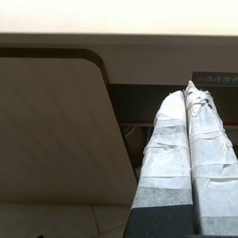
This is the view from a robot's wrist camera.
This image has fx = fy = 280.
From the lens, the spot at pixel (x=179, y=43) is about 273 mm away.
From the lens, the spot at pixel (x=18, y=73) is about 359 mm away.
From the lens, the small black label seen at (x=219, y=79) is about 342 mm away.
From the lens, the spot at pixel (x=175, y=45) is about 287 mm away.
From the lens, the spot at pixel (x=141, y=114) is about 714 mm away.
